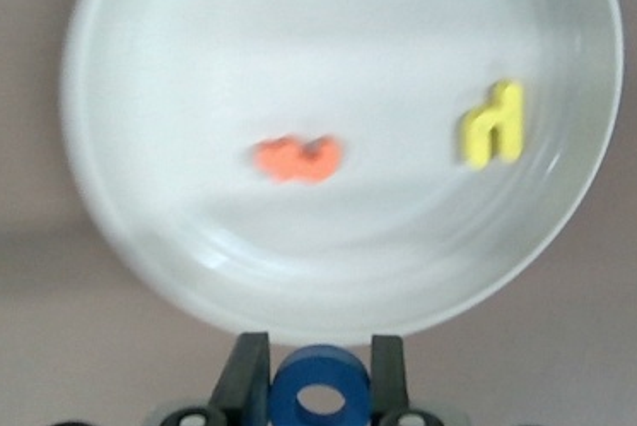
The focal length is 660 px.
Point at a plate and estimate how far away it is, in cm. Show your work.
Position in the image: (345, 59)
Endpoints: (64, 74), (620, 74)
Span in the image = 620 - 64 = 556 px
Physical span ~ 19.8 cm
Distance = focal length * physical span / span in the image = 660 * 19.8 / 556 = 23.5 cm
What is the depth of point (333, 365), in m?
0.149
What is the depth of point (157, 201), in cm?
24.5
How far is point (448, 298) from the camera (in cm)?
28.1
